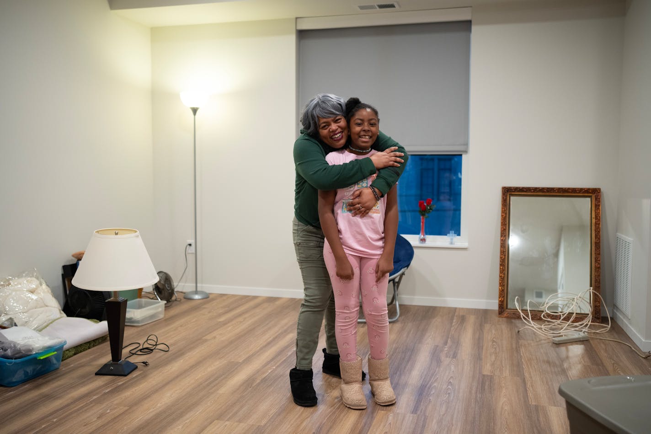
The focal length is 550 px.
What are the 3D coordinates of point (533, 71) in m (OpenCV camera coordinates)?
(1.61, -1.13, 4.28)

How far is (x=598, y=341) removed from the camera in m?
3.58

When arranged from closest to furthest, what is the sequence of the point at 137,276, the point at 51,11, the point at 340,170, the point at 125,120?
the point at 340,170
the point at 137,276
the point at 51,11
the point at 125,120

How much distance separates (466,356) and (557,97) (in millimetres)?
2221

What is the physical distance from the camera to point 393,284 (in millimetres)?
4246

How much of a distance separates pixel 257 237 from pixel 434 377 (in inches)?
96.1

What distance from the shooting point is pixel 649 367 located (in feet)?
10.1

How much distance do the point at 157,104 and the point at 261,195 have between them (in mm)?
1311

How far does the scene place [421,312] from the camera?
4.34 metres

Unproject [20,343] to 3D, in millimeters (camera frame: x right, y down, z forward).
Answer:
(-1567, 649, 2844)

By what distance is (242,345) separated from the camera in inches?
136

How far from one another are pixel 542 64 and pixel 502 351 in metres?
2.27

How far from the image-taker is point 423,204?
14.8ft

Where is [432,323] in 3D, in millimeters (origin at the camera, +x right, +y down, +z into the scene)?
(775, 770, 3996)

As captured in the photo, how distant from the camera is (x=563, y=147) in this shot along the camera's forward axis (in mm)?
4254

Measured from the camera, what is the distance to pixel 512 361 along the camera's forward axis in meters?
3.16

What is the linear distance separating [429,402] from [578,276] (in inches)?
85.9

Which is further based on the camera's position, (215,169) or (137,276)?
(215,169)

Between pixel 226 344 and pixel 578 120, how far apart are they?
121 inches

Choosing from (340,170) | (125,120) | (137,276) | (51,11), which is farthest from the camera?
(125,120)

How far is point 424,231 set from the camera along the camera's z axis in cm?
467

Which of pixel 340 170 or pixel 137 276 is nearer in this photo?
pixel 340 170

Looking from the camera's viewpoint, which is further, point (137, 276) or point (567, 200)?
point (567, 200)
